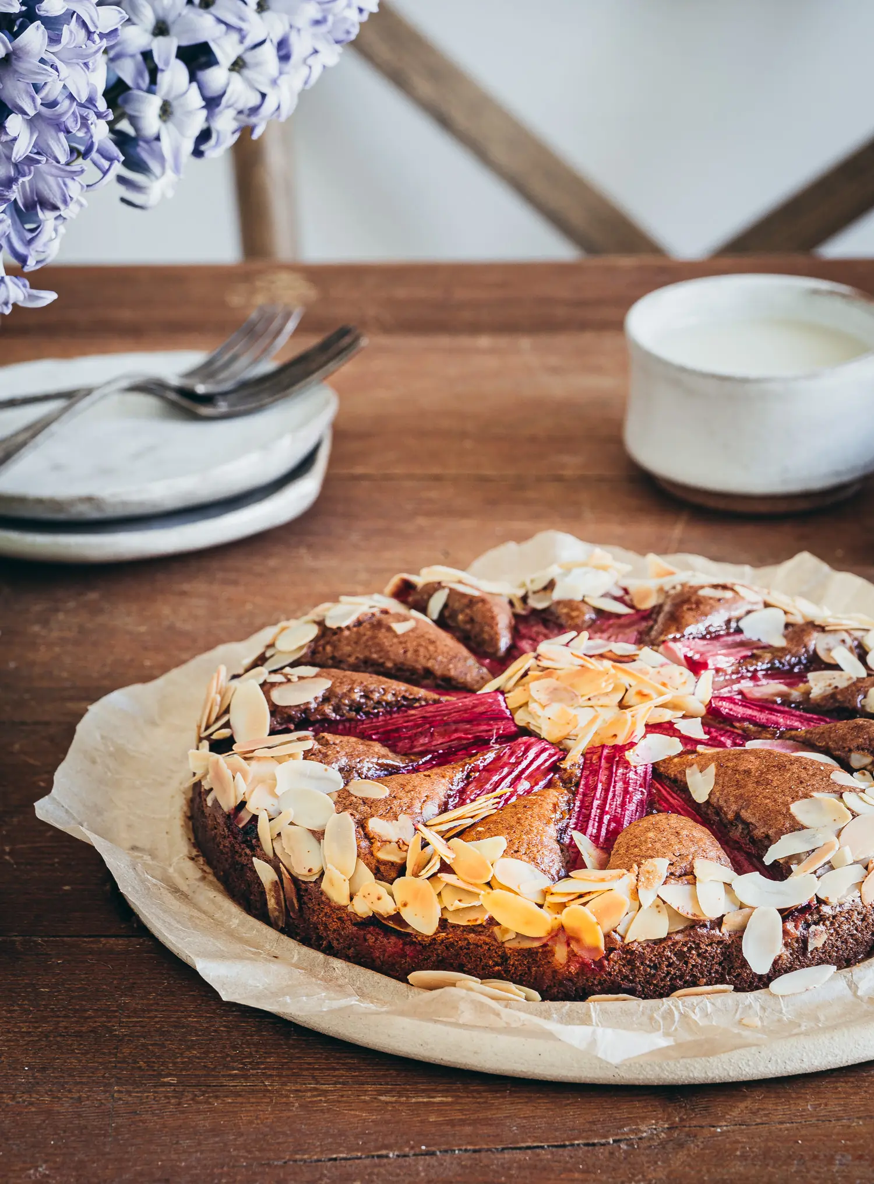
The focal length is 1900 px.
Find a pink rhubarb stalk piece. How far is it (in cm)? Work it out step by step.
Pixel: (435, 726)
Endpoints: (317, 731), (513, 721)
Span in the image = √((513 − 317)² + (731 − 721)²) = 196 px
Real span ≈ 6.4 cm
Distance from the camera = focal length × real span ÷ span in the image = 1900 × 6.4 ÷ 196 = 62.0 cm
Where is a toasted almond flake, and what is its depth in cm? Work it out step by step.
Pixel: (774, 891)
Endpoints: (732, 889), (815, 891)
Span in the image = √((815 − 732)² + (891 − 889)²) = 83 px
Real span ≈ 2.4 cm
Distance from the camera = focal length × real span ÷ span in the image = 1900 × 2.4 ÷ 83 = 54.9 cm
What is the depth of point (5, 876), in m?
0.650
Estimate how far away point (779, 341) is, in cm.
89.9
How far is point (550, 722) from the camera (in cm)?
60.7
